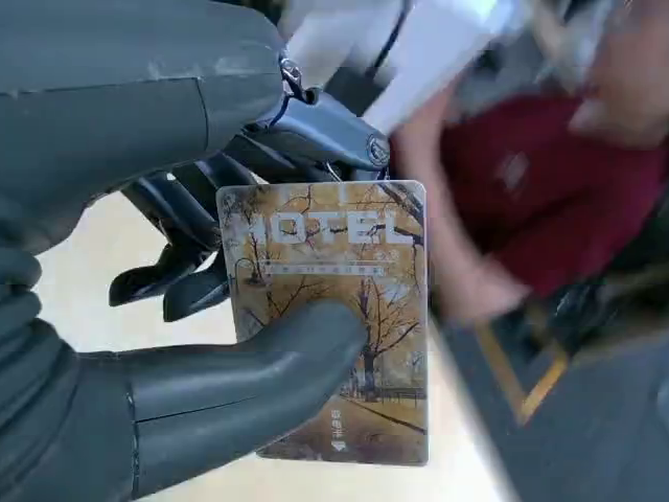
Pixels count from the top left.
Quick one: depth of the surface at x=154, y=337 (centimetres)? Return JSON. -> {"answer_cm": 38.6}
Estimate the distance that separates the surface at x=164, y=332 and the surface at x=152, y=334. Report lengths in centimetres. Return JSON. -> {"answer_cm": 1.1}
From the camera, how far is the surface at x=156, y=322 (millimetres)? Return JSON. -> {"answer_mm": 392}
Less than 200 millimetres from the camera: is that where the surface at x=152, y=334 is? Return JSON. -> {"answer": false}
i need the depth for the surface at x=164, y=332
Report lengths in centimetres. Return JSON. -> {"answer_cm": 39.3}
